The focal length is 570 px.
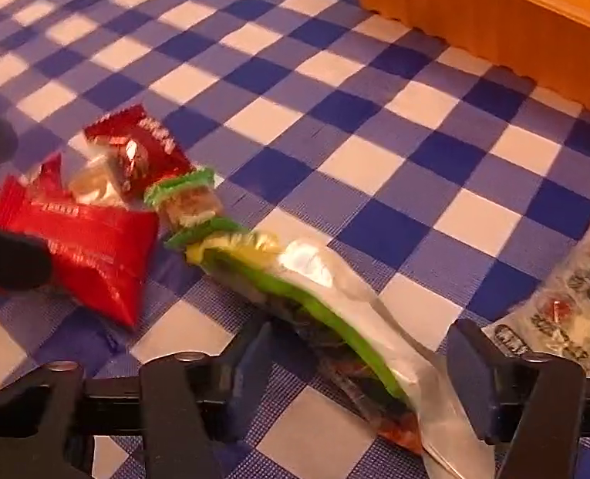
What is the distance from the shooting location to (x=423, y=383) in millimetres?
137

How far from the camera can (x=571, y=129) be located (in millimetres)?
258

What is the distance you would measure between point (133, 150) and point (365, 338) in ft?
0.463

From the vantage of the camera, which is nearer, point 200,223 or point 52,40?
point 200,223

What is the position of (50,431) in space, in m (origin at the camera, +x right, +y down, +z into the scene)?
(-0.034, 0.026, 0.071)

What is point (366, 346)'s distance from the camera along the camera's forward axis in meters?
0.142

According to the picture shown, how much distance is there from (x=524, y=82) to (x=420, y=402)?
0.214 metres

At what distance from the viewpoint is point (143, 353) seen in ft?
0.626

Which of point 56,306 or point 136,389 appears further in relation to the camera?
point 56,306

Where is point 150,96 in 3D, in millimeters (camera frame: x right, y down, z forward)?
(-76, -73, 289)

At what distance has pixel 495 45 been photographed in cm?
28.2

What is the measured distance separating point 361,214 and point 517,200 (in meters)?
0.067

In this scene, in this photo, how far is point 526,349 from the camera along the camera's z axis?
0.160m

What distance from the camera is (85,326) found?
0.197 metres

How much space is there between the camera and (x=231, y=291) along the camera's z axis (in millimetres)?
206

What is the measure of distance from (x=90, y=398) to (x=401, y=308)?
131mm

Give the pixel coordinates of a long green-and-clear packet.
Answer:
(352, 316)

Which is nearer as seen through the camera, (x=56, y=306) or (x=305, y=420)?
(x=305, y=420)
